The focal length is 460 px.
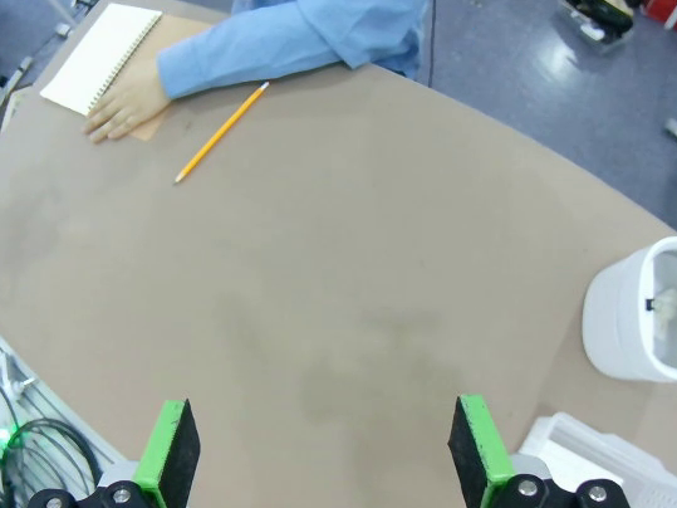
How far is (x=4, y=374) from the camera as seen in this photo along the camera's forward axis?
0.649 m

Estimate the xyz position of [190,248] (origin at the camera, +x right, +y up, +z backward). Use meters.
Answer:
(-0.182, 0.008, -0.541)

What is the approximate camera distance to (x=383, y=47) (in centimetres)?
54.9

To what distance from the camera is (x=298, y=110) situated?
569 millimetres

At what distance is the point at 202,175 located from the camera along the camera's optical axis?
563 millimetres

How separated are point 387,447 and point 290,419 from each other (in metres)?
0.111

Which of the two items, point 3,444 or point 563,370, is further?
point 3,444

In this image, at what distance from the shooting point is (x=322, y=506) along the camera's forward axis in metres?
0.454

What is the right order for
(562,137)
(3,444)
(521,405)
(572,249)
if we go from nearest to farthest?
1. (521,405)
2. (572,249)
3. (3,444)
4. (562,137)

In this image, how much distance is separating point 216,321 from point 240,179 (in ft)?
0.581

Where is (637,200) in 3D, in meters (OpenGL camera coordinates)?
(1.070, 0.205, -1.384)

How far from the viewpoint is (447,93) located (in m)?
1.547

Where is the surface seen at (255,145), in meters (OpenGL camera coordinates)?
(-0.105, 0.139, -0.563)

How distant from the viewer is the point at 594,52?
1.535 m

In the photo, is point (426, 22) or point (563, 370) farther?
point (426, 22)

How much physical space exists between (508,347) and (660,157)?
1479 mm

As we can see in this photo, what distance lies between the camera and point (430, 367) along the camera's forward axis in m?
0.478

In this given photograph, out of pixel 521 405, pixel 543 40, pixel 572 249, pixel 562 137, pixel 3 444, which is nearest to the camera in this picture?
pixel 521 405

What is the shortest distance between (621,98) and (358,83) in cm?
146.5

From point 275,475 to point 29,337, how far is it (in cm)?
40.4

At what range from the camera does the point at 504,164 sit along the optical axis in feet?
1.716

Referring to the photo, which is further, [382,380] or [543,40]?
[543,40]

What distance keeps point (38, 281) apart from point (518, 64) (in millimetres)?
1678
